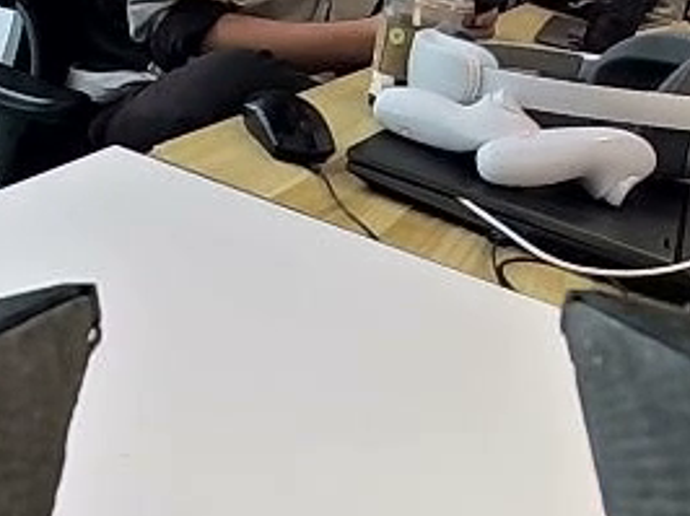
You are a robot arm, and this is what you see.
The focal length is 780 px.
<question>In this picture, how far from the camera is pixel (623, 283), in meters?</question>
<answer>0.518 m</answer>
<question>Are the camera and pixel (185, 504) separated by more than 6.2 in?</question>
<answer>Yes</answer>
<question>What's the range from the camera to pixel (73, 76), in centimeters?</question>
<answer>111.0 cm</answer>
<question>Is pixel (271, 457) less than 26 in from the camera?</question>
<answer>Yes</answer>
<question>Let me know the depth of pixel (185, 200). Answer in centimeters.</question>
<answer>48.0 cm</answer>
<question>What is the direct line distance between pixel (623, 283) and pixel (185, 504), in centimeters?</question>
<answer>35.4 cm</answer>
